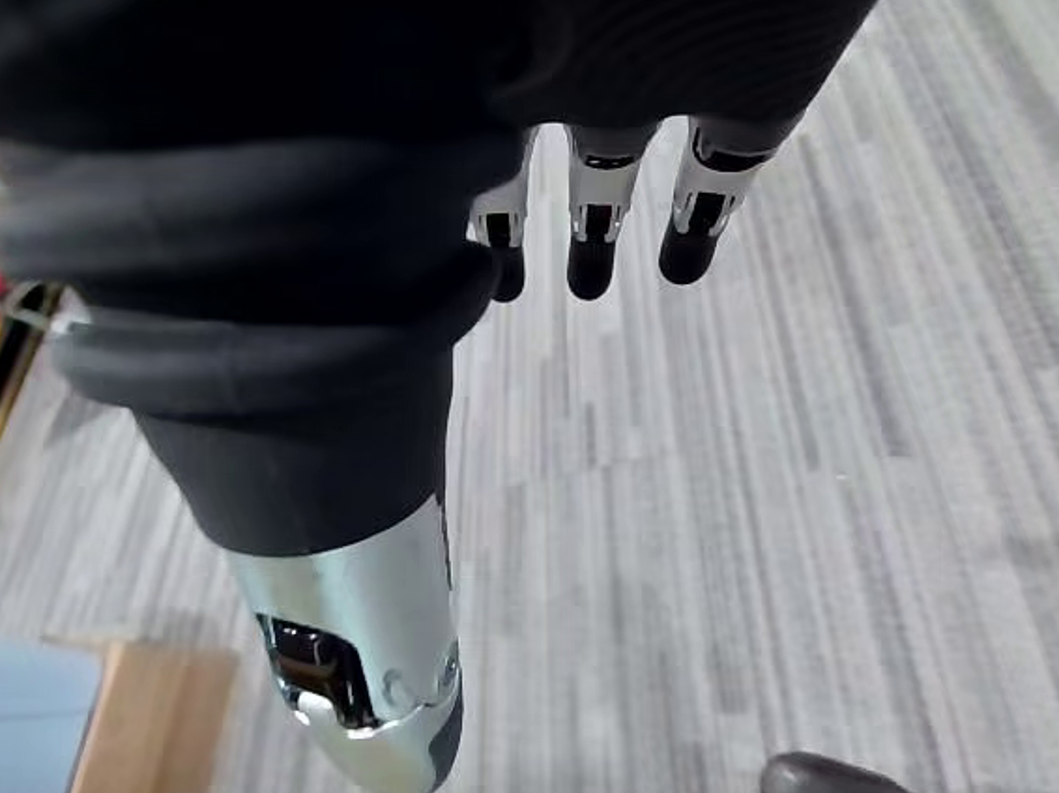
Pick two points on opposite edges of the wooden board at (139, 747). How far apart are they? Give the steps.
Real size ≈ 19.6 cm
Edge pixels: (87, 737), (212, 762)
Apparent size = √((212 − 87)² + (762 − 737)²) = 127 px
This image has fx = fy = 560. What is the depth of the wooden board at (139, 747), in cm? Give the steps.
Distance = focal length × real size ÷ apparent size = 560 × 19.6 ÷ 127 = 86.4 cm
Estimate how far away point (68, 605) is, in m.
1.536
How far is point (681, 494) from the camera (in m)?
0.628
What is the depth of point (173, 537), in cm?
131.5
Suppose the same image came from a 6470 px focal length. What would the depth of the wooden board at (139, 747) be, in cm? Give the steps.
Distance = focal length × real size ÷ apparent size = 6470 × 19.6 ÷ 127 = 998.5 cm
